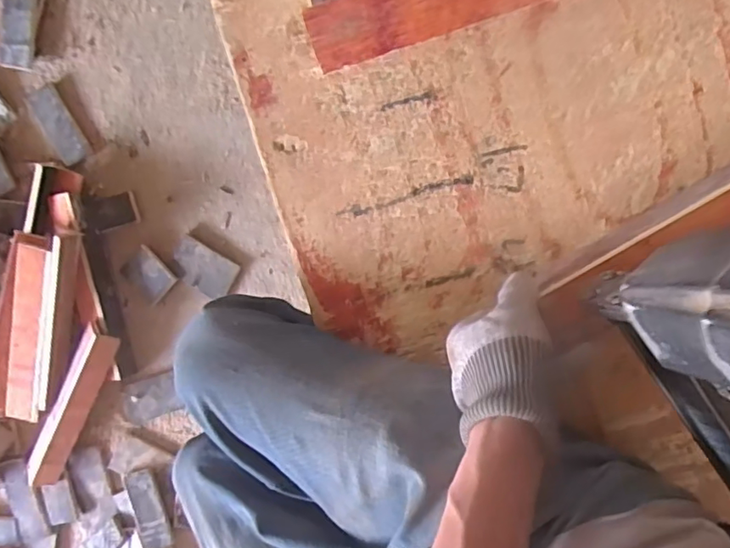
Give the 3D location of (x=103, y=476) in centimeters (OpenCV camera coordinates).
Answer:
(-56.5, 44.0, 122.4)

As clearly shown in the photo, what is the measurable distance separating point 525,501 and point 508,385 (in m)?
0.07

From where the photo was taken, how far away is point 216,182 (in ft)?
3.83

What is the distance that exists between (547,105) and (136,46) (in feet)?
3.07

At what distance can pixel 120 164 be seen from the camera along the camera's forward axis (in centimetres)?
116.6

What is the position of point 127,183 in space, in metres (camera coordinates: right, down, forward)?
(-0.466, -0.173, 1.166)

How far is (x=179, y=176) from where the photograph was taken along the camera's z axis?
45.89 inches

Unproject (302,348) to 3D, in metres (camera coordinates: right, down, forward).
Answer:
(-0.049, 0.061, 0.449)

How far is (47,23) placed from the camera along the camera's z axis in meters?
1.15

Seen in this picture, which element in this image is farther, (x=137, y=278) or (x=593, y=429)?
(x=137, y=278)

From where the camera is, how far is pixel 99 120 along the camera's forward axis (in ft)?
3.82

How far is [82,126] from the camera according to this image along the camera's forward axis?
3.844ft

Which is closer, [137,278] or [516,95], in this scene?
[516,95]

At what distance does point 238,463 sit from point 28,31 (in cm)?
104.8

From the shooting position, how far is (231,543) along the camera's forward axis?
53.6 centimetres

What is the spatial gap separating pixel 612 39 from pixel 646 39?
25 millimetres

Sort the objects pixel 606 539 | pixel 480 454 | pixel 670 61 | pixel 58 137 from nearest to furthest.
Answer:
pixel 480 454
pixel 606 539
pixel 670 61
pixel 58 137

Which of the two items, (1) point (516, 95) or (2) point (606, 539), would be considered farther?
(1) point (516, 95)

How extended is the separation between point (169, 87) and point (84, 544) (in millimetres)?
983

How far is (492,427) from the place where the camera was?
12.62 inches

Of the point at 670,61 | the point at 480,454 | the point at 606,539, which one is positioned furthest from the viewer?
the point at 670,61

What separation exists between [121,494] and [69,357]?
0.32m

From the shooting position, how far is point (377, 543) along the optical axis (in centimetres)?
42.7
